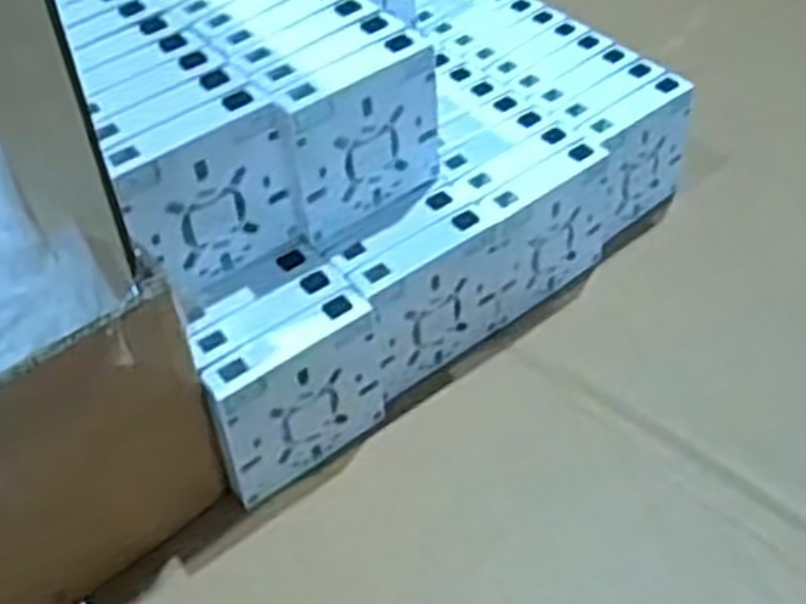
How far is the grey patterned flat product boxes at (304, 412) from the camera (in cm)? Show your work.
Opposite edges: (220, 442), (377, 355)
Real size: about 8.8 cm
Size in pixels = sqrt((377 - 220)^2 + (442 - 355)^2) = 179 px
Focal length: about 970 px
Distance = focal length * real size / size in pixels = 970 * 8.8 / 179 = 47.7 cm
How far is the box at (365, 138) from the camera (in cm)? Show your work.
Opposite edges: (414, 30), (319, 248)
Real size: about 12.2 cm
Size in pixels = sqrt((414 - 319)^2 + (248 - 30)^2) = 238 px
Distance = focal length * real size / size in pixels = 970 * 12.2 / 238 = 49.7 cm
